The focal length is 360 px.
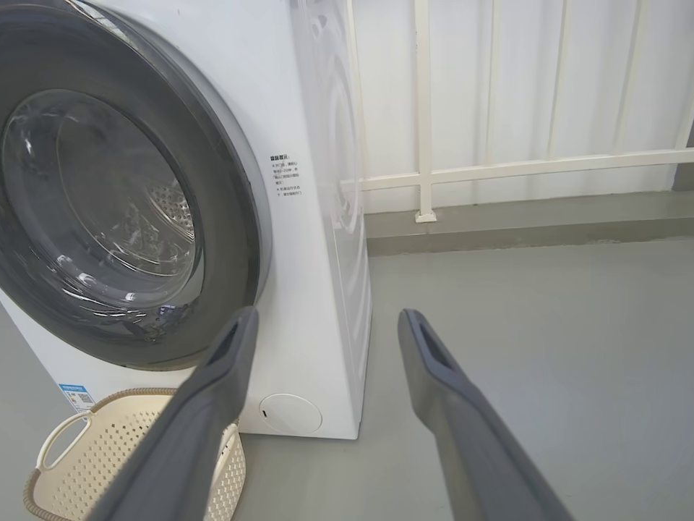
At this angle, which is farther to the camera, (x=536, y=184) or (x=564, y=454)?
(x=536, y=184)

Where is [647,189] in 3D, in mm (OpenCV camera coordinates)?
(971, -228, 1205)

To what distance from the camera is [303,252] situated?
0.425 meters

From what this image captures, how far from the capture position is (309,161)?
37.7cm

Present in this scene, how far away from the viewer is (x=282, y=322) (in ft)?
1.575

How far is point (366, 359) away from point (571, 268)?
27.04 inches

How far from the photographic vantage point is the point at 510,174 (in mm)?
1145

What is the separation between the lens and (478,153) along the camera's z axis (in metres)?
1.137

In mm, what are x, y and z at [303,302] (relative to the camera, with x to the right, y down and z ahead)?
(-56, 54, 460)

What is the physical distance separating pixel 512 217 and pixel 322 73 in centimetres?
97.2

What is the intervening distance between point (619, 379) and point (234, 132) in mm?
761

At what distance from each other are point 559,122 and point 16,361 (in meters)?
1.693

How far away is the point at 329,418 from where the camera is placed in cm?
56.1

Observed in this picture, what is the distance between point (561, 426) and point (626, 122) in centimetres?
97.2

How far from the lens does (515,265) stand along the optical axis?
1.100 meters

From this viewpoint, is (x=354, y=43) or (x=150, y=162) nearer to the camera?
(x=150, y=162)

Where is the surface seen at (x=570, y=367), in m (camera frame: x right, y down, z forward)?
(0.424, 0.205, 0.709)

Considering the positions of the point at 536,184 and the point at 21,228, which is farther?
the point at 536,184

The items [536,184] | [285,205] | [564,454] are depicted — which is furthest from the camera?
[536,184]

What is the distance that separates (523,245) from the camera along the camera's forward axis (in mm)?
1197

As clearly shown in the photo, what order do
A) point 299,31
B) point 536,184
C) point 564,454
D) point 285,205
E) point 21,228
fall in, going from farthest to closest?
point 536,184, point 564,454, point 21,228, point 285,205, point 299,31

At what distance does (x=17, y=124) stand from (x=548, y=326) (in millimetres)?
1003

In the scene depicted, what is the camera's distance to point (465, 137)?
3.666ft
